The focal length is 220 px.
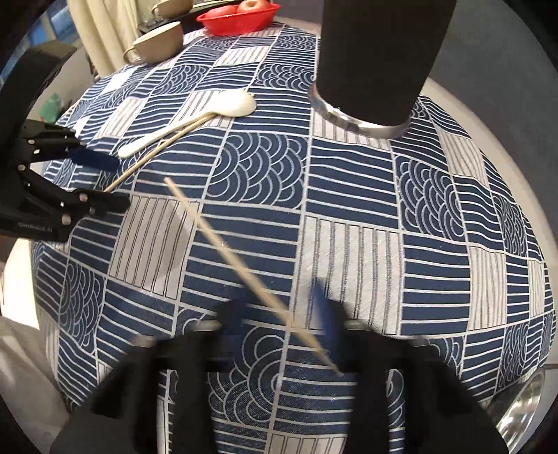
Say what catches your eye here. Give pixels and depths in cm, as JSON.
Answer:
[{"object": "spoon", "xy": [195, 118], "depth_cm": 18.3}]

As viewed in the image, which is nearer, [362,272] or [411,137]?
[362,272]

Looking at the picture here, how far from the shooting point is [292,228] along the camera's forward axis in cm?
14.2

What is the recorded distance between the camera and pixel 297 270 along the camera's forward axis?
0.13 m

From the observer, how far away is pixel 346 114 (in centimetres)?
16.7

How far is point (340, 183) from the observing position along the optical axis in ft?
0.50

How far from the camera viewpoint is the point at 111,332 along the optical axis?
0.12 meters

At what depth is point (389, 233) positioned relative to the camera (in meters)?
0.14

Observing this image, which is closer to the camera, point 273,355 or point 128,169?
point 273,355

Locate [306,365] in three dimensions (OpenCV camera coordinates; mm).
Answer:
(17, 81, 111)

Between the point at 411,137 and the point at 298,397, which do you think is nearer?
the point at 298,397

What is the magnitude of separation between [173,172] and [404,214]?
190 mm

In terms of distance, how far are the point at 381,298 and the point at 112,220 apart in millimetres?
223

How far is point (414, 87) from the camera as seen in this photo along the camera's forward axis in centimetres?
12.2

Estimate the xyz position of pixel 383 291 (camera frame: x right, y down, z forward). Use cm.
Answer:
(6.9, 3.9, 12.5)

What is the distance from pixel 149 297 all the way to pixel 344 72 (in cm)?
22.7

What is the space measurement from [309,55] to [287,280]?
0.31 meters

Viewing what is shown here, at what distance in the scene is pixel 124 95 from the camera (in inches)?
8.96
